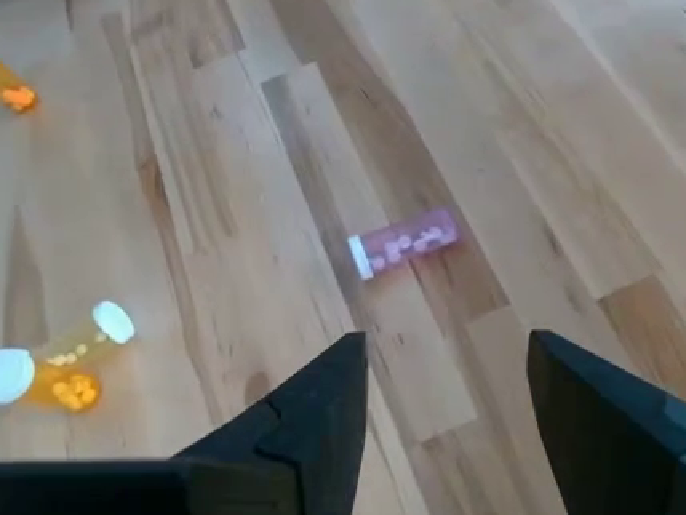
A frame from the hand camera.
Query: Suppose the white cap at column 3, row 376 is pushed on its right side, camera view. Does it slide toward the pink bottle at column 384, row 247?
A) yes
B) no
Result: B
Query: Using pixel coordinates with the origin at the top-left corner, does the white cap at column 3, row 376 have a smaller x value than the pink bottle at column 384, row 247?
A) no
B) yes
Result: B
